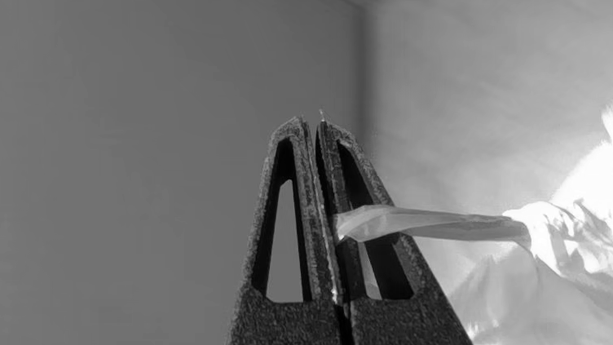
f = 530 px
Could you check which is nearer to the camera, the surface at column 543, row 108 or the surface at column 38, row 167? The surface at column 38, row 167.
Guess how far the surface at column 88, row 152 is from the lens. Around 84.3 centimeters.
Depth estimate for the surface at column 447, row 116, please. Around 113.1 centimeters.
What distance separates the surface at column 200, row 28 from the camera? Around 106.5 centimeters.
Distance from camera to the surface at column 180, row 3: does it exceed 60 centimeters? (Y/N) Y.
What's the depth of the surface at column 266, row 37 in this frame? Around 118.2 centimeters.
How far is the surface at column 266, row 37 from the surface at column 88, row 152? Around 51.1 centimeters.
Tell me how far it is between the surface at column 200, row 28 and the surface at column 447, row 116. Around 55.0 centimeters.
